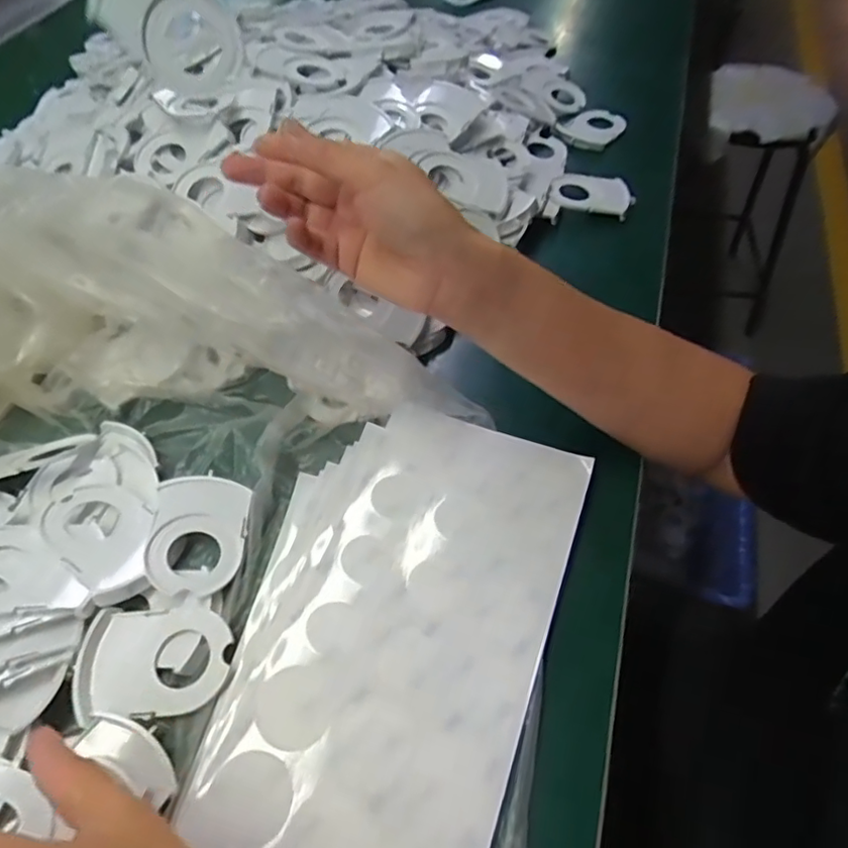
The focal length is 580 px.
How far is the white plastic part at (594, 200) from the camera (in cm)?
55.8
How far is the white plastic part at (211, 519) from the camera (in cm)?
35.0
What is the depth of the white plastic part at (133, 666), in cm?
31.3
